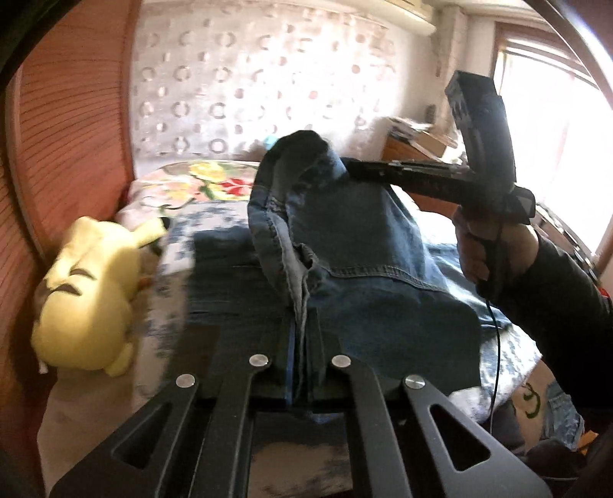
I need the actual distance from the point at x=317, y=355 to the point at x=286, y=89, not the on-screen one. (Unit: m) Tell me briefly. The distance from the point at x=317, y=355 to the point at x=286, y=89 is 2.03 m.
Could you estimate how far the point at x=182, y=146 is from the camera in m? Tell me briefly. Measured from the camera, the point at x=182, y=146 is 1.64 m away.
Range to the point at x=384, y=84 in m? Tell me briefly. The depth of the point at x=384, y=84 is 1.62 m.
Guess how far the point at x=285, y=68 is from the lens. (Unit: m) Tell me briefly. The point at x=285, y=68 has a depth from the camera of 1.43 m.
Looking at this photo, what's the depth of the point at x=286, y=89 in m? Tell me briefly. The distance from the camera to the point at x=286, y=89 is 1.56 m.
